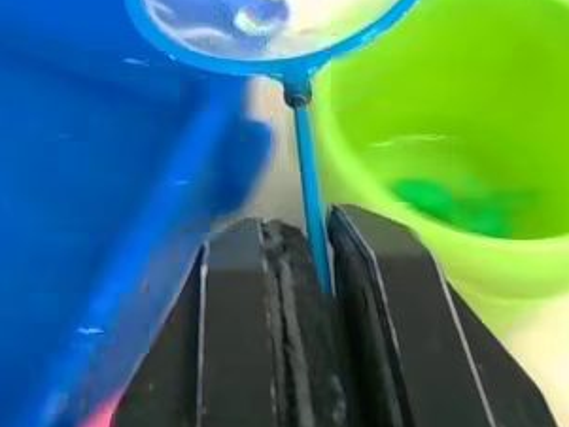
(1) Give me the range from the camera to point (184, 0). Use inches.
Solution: 6.5
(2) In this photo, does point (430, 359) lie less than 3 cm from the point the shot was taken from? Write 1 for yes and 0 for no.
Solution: 0
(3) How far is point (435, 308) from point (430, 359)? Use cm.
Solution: 0.6
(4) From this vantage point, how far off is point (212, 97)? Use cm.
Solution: 25.0
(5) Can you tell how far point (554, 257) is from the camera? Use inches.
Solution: 7.7
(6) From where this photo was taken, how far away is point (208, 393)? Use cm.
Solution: 6.0
